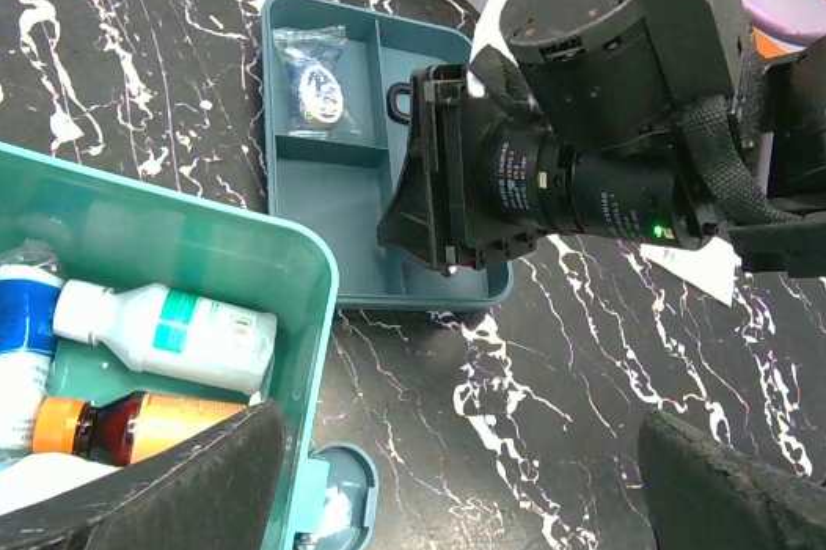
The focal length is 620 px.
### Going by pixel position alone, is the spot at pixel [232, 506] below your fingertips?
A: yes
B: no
A: yes

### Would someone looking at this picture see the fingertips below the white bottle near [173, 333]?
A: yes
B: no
A: yes

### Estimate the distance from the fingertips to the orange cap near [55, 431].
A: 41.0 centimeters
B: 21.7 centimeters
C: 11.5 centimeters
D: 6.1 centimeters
B: 21.7 centimeters

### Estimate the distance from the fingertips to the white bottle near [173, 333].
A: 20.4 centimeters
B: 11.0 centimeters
A: 20.4 centimeters

